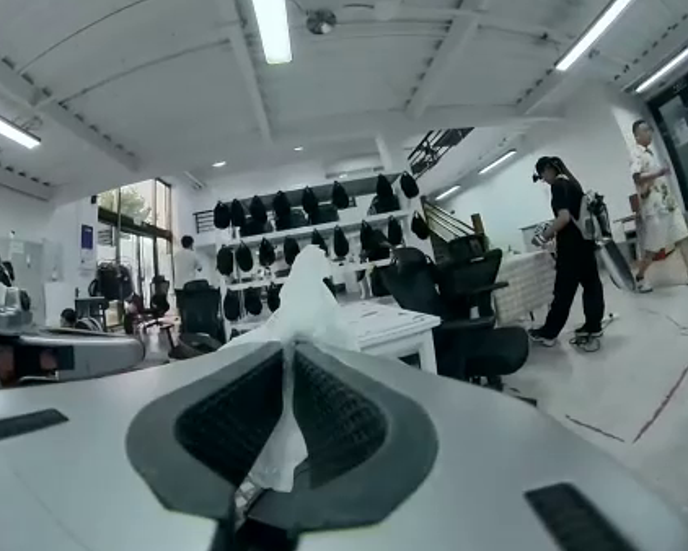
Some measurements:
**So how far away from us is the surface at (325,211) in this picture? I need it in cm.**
About 237.1 centimeters from the camera.

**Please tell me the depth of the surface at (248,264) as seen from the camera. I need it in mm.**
Around 2165 millimeters.

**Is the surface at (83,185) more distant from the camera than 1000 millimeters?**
yes

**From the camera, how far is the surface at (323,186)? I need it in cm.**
I'd say 224.7 centimeters.

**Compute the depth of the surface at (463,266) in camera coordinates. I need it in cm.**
I'd estimate 160.8 centimeters.

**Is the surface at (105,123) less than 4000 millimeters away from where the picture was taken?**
yes

